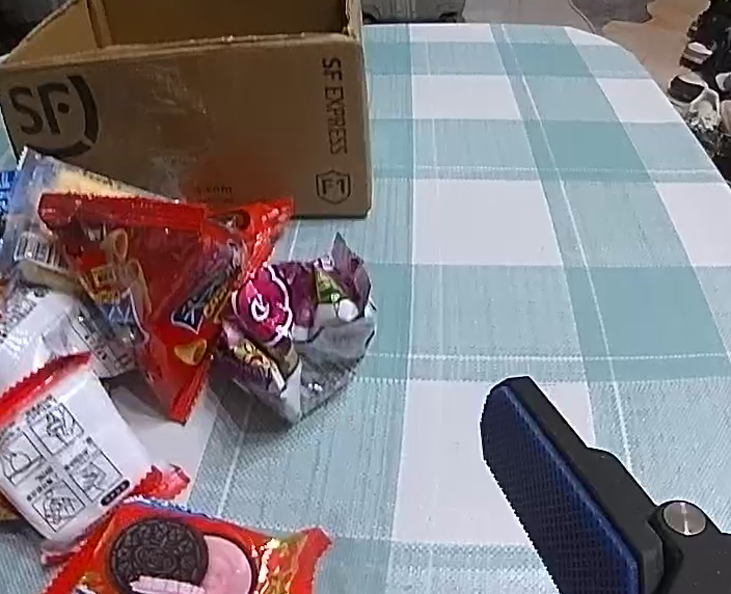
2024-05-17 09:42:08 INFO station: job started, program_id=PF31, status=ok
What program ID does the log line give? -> PF31
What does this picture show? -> A pile of packaged snacks lies beside an open cardboard box on a green and white checked tablecloth, with part of a black and blue gripper at the lower right.
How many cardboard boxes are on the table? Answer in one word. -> One
Could you check which is nearer to the camera, the red cookie packet at (191, 589) or the spot at pixel (324, 226)? -> The red cookie packet at (191, 589)
